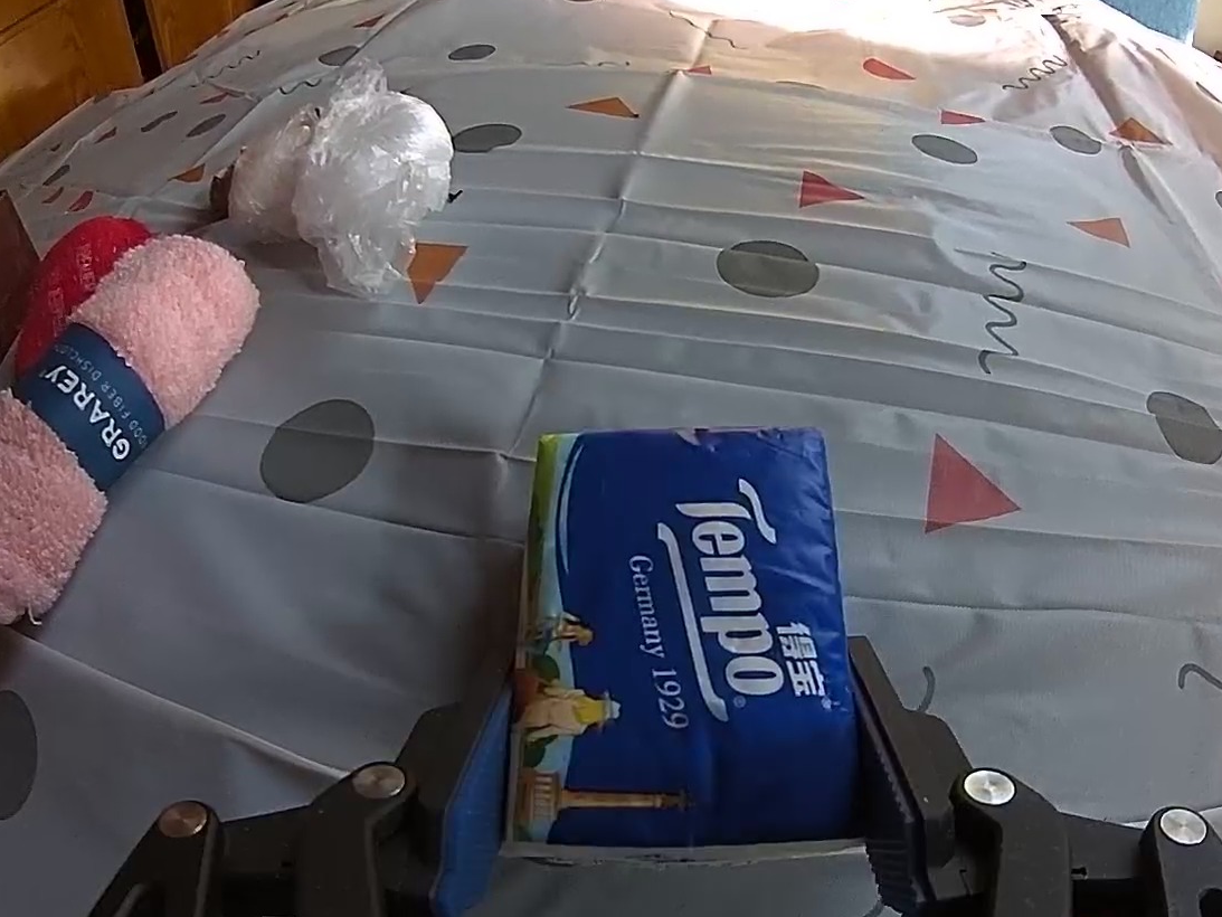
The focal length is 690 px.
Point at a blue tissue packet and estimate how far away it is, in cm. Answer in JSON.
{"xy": [683, 705], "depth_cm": 9.5}
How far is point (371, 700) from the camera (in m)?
0.115
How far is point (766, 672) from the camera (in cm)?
9.7
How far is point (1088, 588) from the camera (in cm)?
13.6
